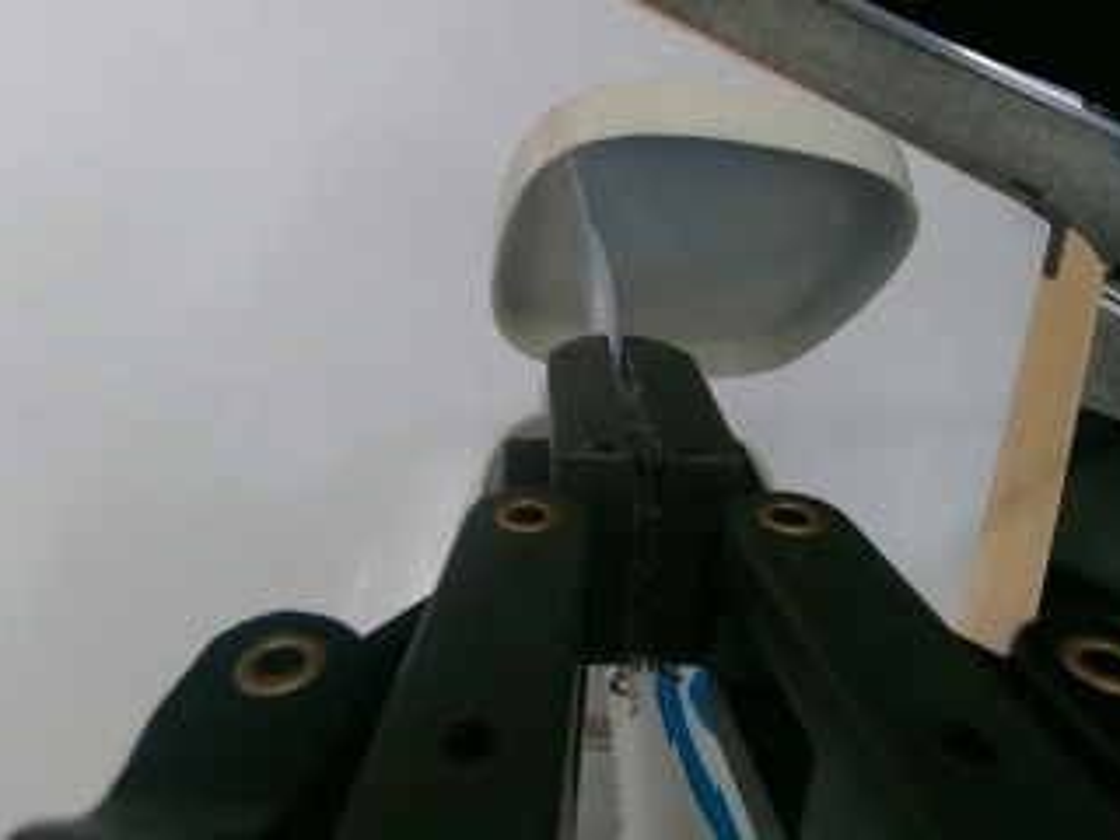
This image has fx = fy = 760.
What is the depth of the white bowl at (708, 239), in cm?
13.4
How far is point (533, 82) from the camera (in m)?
0.345
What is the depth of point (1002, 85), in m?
1.338
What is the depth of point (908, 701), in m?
0.055
